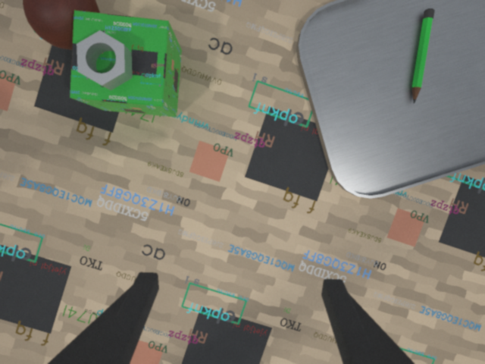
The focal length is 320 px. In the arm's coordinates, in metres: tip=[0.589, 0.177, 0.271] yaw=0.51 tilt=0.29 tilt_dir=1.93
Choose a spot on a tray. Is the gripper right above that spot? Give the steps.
Tray: pixel (377, 95)
Spot straight below the gripper: (233, 199)
Offset right in the picture ≈ 0.136 m
Offset up in the picture ≈ 0.107 m
Picture right, in the arm's axes = (cos(yaw), sin(yaw)) = (cos(0.51), sin(0.51)) = (0.873, 0.488)
Picture up, in the arm's axes = (-sin(yaw), cos(yaw)) = (-0.488, 0.873)
Move = offset right · picture right + offset up · picture up = 0.136 · (0.873, 0.488) + 0.107 · (-0.488, 0.873) = (0.067, 0.160) m
Target = tip + move = (0.589, 0.177) + (0.067, 0.160) = (0.656, 0.337) m
Distance to move = √(0.067² + 0.160²) = 0.173 m
Lined up (within 0.02 m)? 0.173 ≥ 0.02, so no
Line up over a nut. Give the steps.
Nut: pixel (91, 54)
Spot straight below the gripper: (233, 199)
Offset right in the picture ≈ -0.106 m
Offset up in the picture ≈ 0.110 m
Picture right, in the arm's axes = (cos(yaw), sin(yaw)) = (cos(0.51), sin(0.51)) = (0.873, 0.488)
Picture up, in the arm's axes = (-sin(yaw), cos(yaw)) = (-0.488, 0.873)
Move = offset right · picture right + offset up · picture up = -0.106 · (0.873, 0.488) + 0.110 · (-0.488, 0.873) = (-0.146, 0.044) m
Target = tip + move = (0.589, 0.177) + (-0.146, 0.044) = (0.443, 0.221) m
Distance to move = √((-0.146)² + 0.044²) = 0.152 m
Lined up to begin with (within 0.02 m)? 0.152 ≥ 0.02, so no
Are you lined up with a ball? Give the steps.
Ball: pixel (56, 19)
Spot straight below the gripper: (233, 199)
Offset right in the picture ≈ -0.143 m
Offset up in the picture ≈ 0.142 m
Picture right, in the arm's axes = (cos(yaw), sin(yaw)) = (cos(0.51), sin(0.51)) = (0.873, 0.488)
Picture up, in the arm's axes = (-sin(yaw), cos(yaw)) = (-0.488, 0.873)
Move = offset right · picture right + offset up · picture up = -0.143 · (0.873, 0.488) + 0.142 · (-0.488, 0.873) = (-0.194, 0.054) m
Target = tip + move = (0.589, 0.177) + (-0.194, 0.054) = (0.395, 0.231) m
Distance to move = √((-0.194)² + 0.054²) = 0.201 m
Lined up (within 0.02 m)? 0.201 ≥ 0.02, so no
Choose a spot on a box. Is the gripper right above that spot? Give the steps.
Box: pixel (147, 64)
Spot straight below the gripper: (233, 199)
Offset right in the picture ≈ -0.069 m
Offset up in the picture ≈ 0.108 m
Picture right, in the arm's axes = (cos(yaw), sin(yaw)) = (cos(0.51), sin(0.51)) = (0.873, 0.488)
Picture up, in the arm's axes = (-sin(yaw), cos(yaw)) = (-0.488, 0.873)
Move = offset right · picture right + offset up · picture up = -0.069 · (0.873, 0.488) + 0.108 · (-0.488, 0.873) = (-0.113, 0.061) m
Target = tip + move = (0.589, 0.177) + (-0.113, 0.061) = (0.476, 0.238) m
Distance to move = √((-0.113)² + 0.061²) = 0.128 m
Lined up (within 0.02 m)? 0.128 ≥ 0.02, so no
